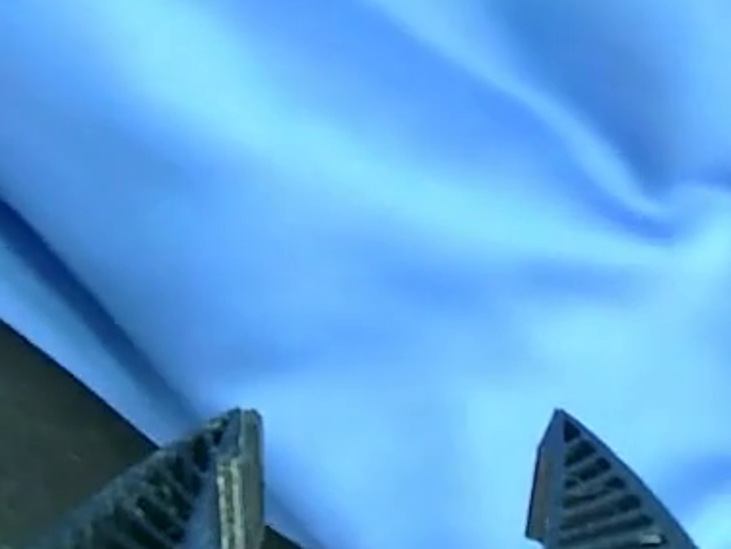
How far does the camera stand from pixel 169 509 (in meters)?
0.11

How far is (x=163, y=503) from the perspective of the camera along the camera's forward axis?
0.361 ft

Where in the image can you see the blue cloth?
[417,134]

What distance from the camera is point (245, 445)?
126 mm

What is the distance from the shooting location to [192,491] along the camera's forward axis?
0.380 ft

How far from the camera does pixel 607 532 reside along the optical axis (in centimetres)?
10.2

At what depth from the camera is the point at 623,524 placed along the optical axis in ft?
0.34
